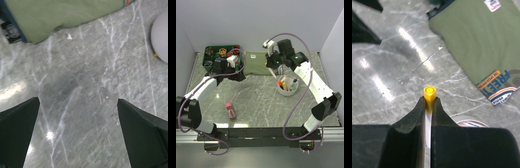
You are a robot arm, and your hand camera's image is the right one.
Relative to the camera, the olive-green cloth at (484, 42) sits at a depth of 42 cm.
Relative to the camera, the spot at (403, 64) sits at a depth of 43 cm.
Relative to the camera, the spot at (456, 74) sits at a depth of 43 cm.
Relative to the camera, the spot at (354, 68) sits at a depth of 43 cm.
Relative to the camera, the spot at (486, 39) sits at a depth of 42 cm.
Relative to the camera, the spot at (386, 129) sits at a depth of 3 cm.
